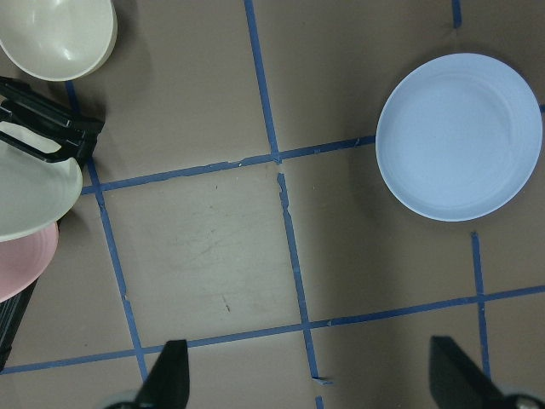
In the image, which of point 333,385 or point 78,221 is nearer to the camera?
point 78,221

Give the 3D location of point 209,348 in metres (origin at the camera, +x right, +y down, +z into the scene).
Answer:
(-0.094, 0.204, 0.558)

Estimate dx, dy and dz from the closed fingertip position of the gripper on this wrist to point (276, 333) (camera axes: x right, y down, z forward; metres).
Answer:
(-0.012, 0.123, 0.392)

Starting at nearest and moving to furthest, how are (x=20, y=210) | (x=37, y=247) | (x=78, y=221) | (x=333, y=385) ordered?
(x=20, y=210) → (x=37, y=247) → (x=78, y=221) → (x=333, y=385)

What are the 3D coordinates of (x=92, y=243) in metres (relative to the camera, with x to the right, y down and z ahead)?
(-0.248, 0.053, 0.530)

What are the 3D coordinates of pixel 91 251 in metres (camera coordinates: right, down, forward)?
(-0.250, 0.065, 0.533)

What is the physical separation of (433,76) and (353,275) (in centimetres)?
27.1

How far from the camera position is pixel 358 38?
476mm

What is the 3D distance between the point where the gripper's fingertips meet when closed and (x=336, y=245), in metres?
0.372

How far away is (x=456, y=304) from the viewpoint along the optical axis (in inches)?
21.27

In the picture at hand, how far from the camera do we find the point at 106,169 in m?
0.510

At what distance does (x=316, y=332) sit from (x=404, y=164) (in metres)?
0.258

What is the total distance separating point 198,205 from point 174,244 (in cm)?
6.3

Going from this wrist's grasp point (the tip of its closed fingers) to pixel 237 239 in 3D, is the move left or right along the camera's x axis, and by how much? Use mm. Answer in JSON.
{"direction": "left", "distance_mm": 64}

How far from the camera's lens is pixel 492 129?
0.491m

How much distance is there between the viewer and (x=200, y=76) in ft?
1.596

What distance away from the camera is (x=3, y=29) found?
44.2 centimetres

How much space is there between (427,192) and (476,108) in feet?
0.387

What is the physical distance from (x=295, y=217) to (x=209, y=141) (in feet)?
0.486

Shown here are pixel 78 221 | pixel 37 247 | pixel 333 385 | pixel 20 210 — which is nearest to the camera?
pixel 20 210

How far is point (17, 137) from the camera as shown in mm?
474

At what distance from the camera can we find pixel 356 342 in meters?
0.553

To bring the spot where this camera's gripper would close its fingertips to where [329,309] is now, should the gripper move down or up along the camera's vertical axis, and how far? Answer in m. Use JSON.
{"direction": "down", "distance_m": 0.088}

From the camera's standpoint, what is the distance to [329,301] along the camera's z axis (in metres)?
0.542

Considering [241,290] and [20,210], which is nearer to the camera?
[20,210]

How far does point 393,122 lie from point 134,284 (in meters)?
0.403

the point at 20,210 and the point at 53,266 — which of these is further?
the point at 53,266
